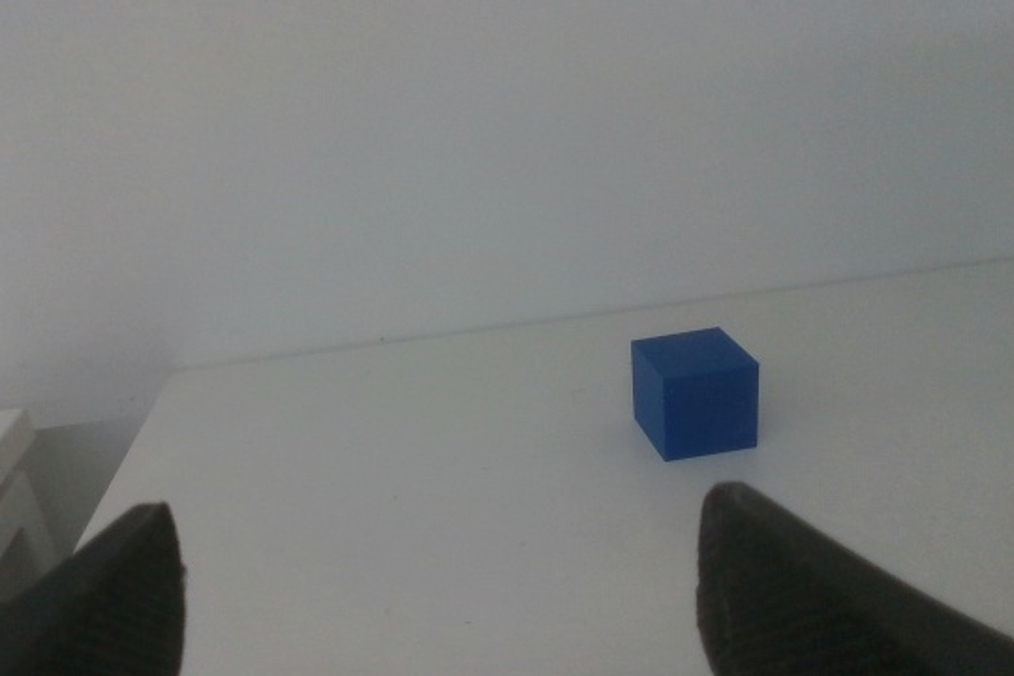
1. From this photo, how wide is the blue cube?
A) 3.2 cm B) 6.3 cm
B) 6.3 cm
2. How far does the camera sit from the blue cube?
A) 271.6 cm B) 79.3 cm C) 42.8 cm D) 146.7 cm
C) 42.8 cm
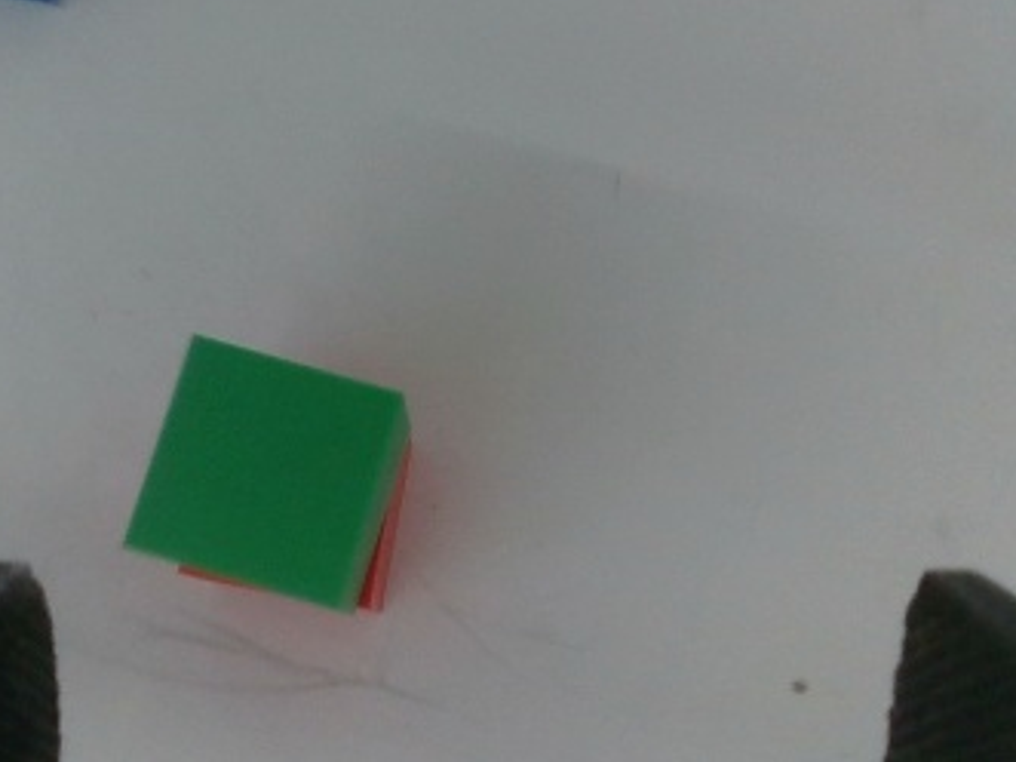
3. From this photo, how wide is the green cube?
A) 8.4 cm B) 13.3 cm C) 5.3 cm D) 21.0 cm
C) 5.3 cm
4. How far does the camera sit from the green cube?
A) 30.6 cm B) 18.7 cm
A) 30.6 cm
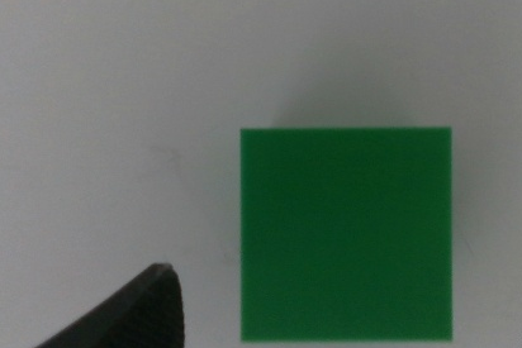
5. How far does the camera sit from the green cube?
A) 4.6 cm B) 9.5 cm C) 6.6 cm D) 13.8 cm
D) 13.8 cm
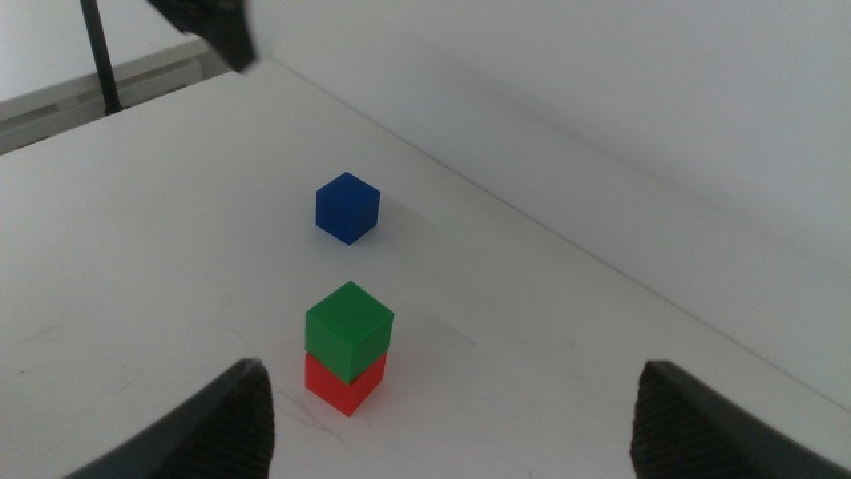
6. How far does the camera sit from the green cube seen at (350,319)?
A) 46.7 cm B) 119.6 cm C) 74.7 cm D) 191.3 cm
A) 46.7 cm
